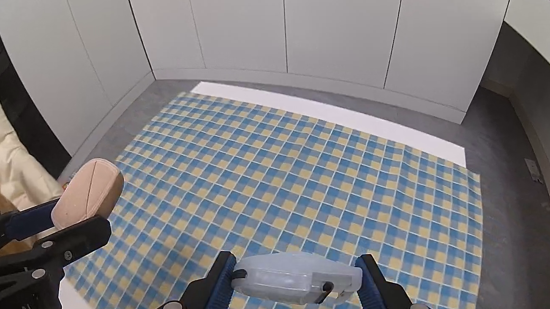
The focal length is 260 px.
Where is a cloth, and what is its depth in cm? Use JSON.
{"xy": [292, 161], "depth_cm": 37.1}
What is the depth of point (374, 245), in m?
0.294
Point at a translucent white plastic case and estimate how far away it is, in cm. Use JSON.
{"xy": [292, 275], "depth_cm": 9.7}
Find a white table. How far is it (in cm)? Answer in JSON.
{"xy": [334, 113], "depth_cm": 43.0}
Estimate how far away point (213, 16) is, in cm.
98.8
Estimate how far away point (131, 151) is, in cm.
39.9
